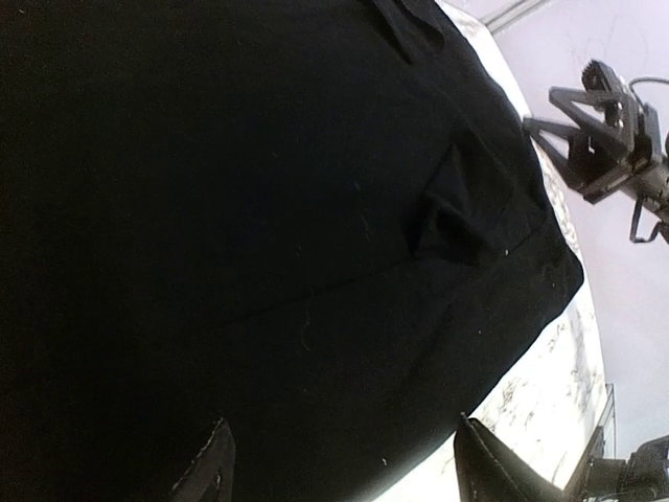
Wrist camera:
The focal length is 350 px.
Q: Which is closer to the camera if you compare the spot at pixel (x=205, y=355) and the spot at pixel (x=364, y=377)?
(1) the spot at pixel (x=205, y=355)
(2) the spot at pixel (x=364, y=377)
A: 1
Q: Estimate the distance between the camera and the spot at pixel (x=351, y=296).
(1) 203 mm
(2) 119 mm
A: 1
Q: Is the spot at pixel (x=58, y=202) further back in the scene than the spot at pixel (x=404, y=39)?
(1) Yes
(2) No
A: 2
